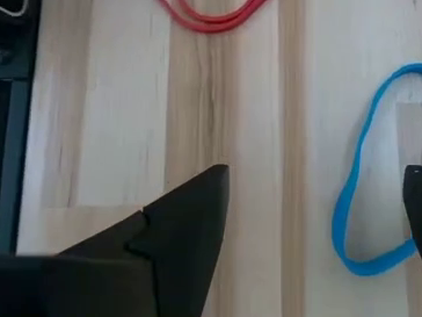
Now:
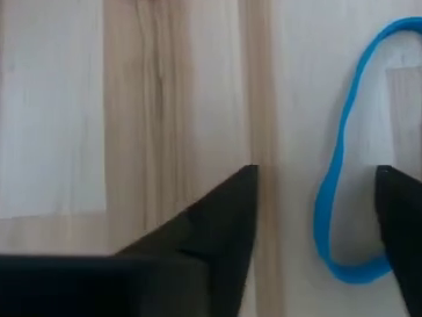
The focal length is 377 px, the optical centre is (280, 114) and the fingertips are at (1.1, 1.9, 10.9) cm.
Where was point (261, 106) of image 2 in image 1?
[293, 128]
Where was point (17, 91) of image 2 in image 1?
[98, 105]
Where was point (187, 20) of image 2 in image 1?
[236, 55]
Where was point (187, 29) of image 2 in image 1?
[236, 63]
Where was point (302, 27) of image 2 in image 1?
[329, 65]
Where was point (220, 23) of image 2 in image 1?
[263, 59]
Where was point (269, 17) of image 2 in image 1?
[303, 56]
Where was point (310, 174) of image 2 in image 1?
[331, 185]
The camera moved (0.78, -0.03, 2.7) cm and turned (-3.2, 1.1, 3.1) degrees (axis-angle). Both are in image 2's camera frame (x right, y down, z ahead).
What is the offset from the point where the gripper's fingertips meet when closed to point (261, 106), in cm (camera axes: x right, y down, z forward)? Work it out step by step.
Same point in image 1: (293, 128)
Lens distortion: small
Corrected for the turn = (293, 128) rotated by (3.2, -1.1, -3.1) degrees = (286, 106)
Shift in x = 286 - 261 = 25 px
Pixels from centre = 286 - 280 = 6 px
Depth = (focal length * move right - pixels from centre * move ahead) / shift = (377 * 0.78 - 6 * 2.7) / 25 = (294.06 - 16.2) / 25 = 277.86 / 25 = 11.1 cm
Right of the camera = (x - centre x) * depth / focal length = (261 - 280) * 11.1 / 377 = -0.6 cm
Down from the camera = (y - centre y) * depth / focal length = (106 - 114) * 11.1 / 377 = -0.2 cm
From the fingertips = (right, down, depth) - fingertips = (-0.6, -0.2, 11.1) - (1.1, 1.9, 10.9) = (-1.7, -2.1, 0.2) cm
Between the fingers? no
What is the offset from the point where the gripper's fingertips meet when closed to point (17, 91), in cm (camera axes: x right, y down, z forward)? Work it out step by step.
Same point in image 1: (98, 105)
Lens distortion: small
Corrected for the turn = (98, 105) rotated by (3.2, -1.1, -3.1) degrees = (88, 94)
Shift in x = 88 - 17 = 71 px
Pixels from centre = 88 - 280 = -192 px
Depth = (focal length * move right - pixels from centre * move ahead) / shift = (377 * 0.78 - (-192) * 2.7) / 71 = (294.06 - (-518.4)) / 71 = 812.46 / 71 = 11.4 cm
Right of the camera = (x - centre x) * depth / focal length = (17 - 280) * 11.4 / 377 = -8.0 cm
Down from the camera = (y - centre y) * depth / focal length = (91 - 114) * 11.4 / 377 = -0.7 cm
From the fingertips = (right, down, depth) - fingertips = (-8.0, -0.7, 11.4) - (1.1, 1.9, 10.9) = (-9.1, -2.6, 0.5) cm
Between the fingers? no
